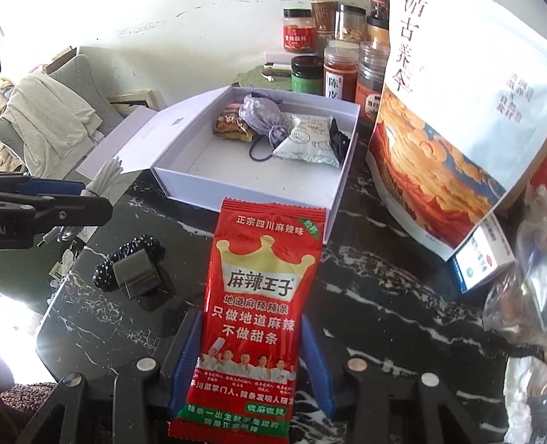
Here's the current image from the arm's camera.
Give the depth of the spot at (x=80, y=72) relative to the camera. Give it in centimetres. 62.9
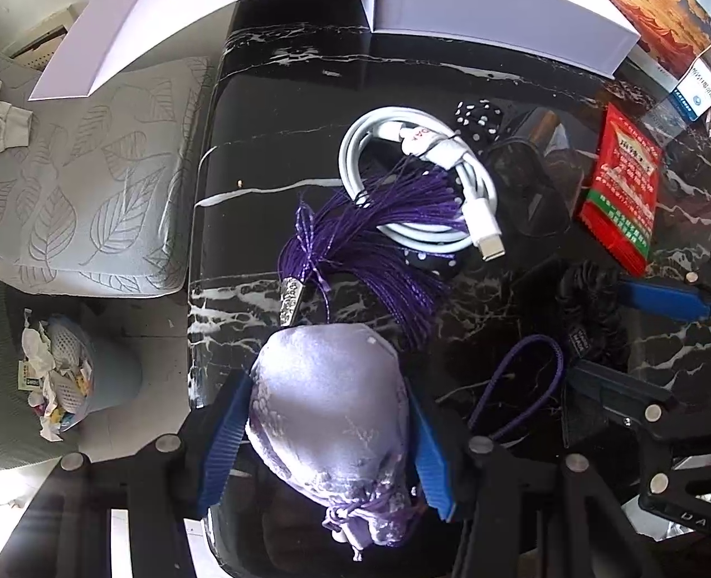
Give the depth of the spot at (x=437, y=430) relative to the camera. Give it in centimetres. 8.7
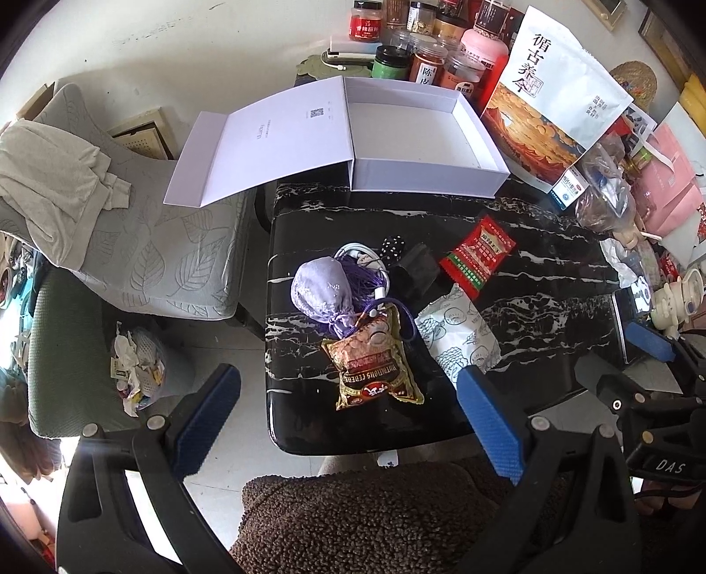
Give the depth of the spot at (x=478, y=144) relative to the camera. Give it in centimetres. 40.8
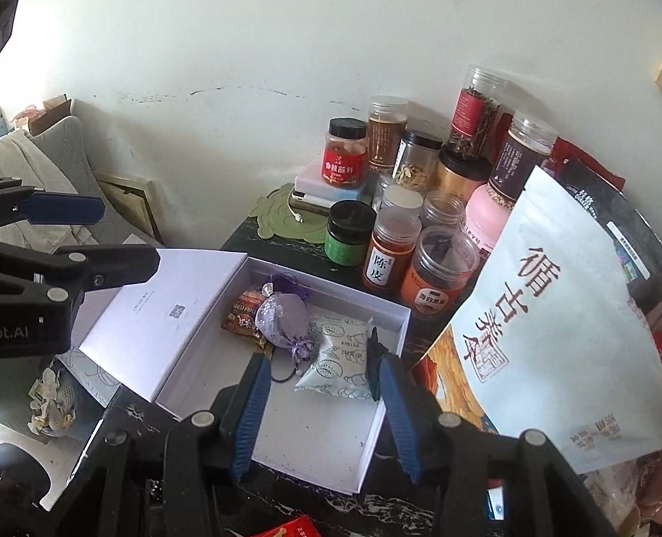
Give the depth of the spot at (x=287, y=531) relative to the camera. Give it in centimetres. 21.4
